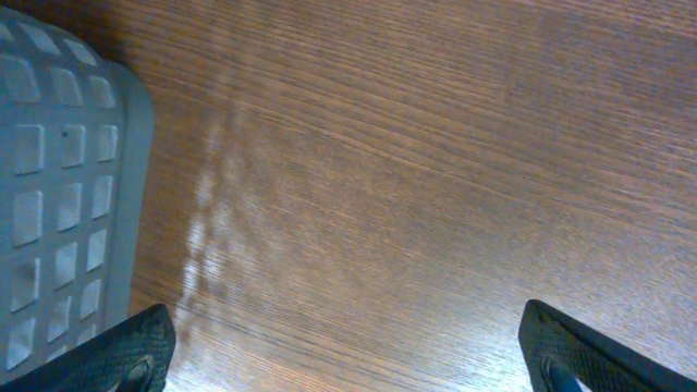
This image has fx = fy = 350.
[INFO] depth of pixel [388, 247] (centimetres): 23.8
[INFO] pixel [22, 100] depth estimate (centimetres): 15.8
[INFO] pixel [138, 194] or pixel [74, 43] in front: pixel [74, 43]
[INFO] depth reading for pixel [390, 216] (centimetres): 23.4
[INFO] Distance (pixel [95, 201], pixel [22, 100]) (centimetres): 7.4
